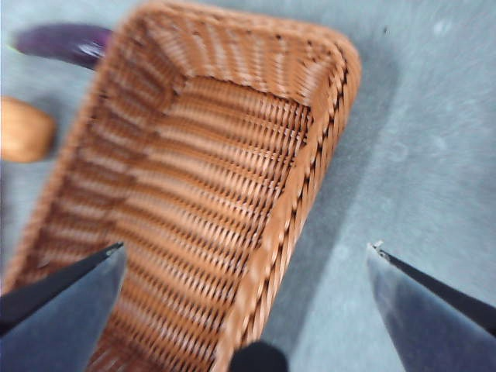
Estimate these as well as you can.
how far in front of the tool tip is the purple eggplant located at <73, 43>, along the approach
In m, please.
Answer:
0.238 metres.
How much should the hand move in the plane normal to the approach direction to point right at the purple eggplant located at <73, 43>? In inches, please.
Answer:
Left: 6.6 inches and up: 3.1 inches.
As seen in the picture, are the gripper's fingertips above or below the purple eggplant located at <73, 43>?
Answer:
Below.
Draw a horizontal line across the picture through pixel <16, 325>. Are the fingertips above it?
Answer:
Yes.
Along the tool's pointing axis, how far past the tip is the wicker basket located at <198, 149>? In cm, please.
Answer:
16.6 centimetres.
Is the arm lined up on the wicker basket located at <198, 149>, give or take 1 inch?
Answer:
No.
